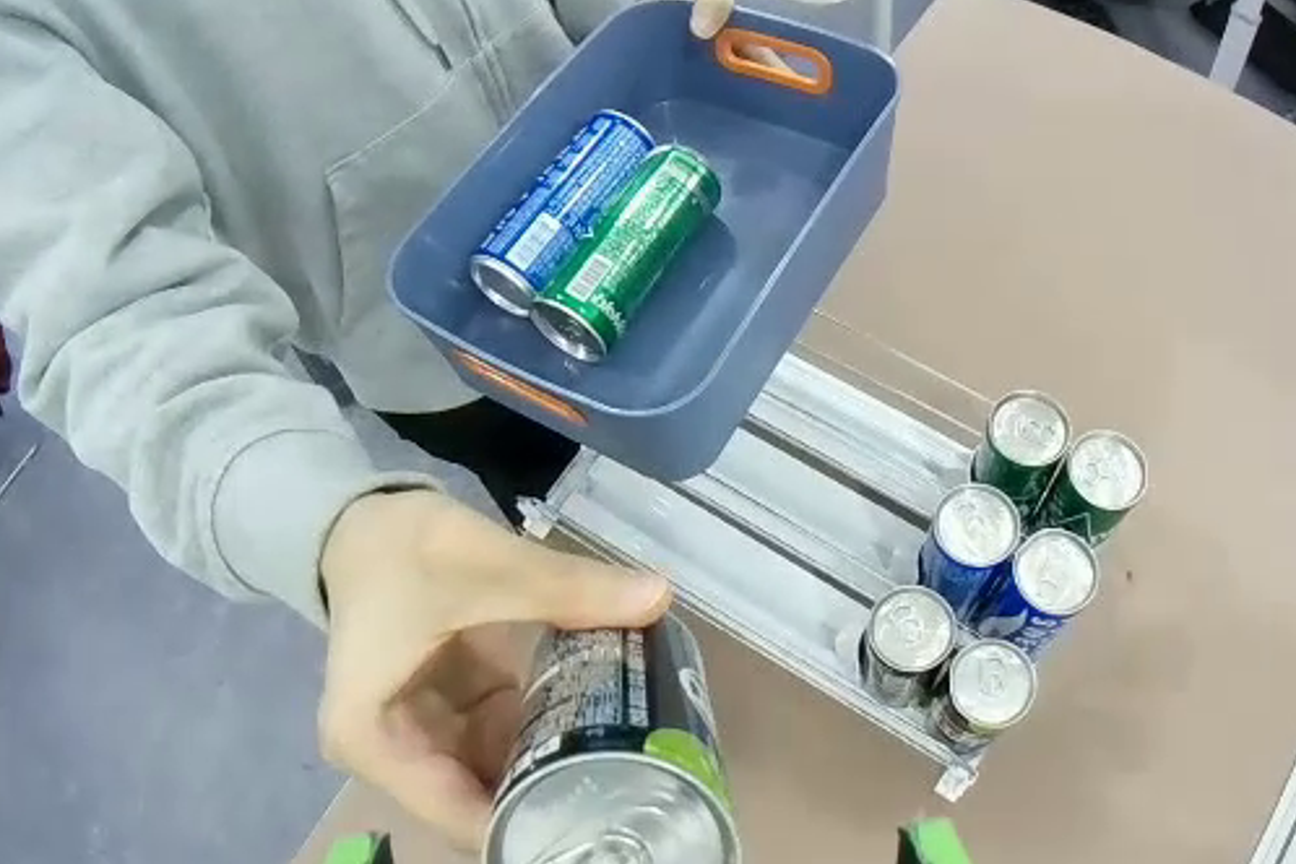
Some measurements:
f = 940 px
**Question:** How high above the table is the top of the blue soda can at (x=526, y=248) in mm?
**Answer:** 257 mm

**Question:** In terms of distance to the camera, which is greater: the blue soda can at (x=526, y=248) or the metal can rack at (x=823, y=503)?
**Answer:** the metal can rack

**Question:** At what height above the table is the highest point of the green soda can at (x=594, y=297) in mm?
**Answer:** 253 mm

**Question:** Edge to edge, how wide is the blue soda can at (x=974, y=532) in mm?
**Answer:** 47 mm

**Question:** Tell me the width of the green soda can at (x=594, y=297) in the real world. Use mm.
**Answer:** 44 mm

